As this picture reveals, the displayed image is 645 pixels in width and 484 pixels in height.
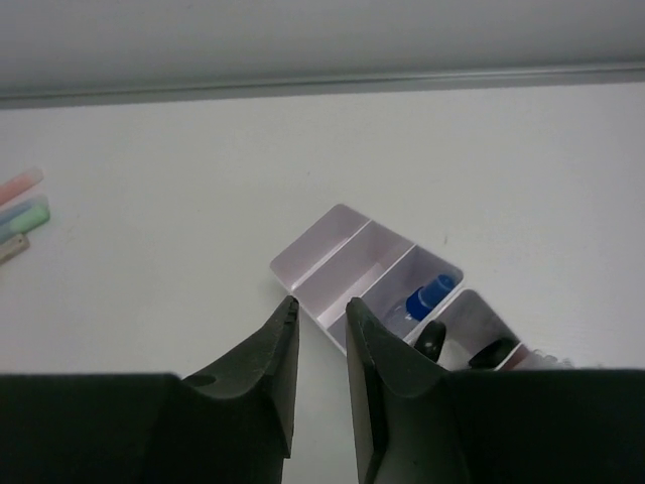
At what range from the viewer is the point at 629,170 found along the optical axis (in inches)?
16.28

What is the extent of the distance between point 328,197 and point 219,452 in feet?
1.369

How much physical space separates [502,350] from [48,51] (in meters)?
0.772

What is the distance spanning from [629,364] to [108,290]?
0.534 m

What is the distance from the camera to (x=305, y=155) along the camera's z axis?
496 millimetres

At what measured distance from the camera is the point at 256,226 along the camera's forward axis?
1.521 ft

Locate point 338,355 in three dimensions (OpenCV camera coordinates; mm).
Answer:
(10, 107, 383)

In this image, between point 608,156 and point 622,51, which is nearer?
point 608,156

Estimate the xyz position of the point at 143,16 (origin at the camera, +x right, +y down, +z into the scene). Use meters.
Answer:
(-0.258, -0.320, 0.550)

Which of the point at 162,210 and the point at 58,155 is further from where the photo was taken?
the point at 58,155

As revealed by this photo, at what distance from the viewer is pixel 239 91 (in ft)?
1.919

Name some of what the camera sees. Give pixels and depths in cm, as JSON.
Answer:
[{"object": "white-lilac organiser", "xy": [333, 227], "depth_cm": 38.9}]

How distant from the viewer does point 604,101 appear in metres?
0.455

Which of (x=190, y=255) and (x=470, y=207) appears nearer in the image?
(x=470, y=207)

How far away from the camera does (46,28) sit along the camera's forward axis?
1.936ft

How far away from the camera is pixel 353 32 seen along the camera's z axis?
0.530 m

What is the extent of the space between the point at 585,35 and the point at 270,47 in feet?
1.355

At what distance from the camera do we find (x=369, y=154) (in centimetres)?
47.9
